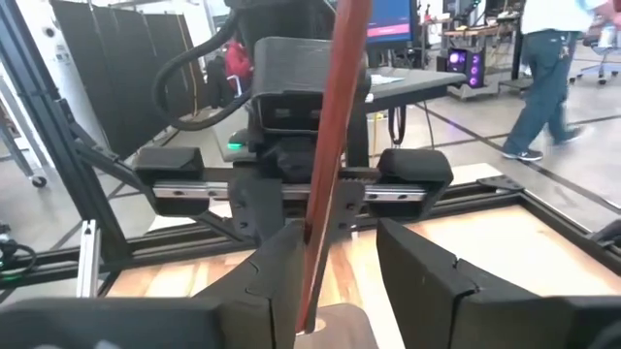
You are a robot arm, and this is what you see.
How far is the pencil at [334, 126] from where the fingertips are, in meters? 0.039 m.
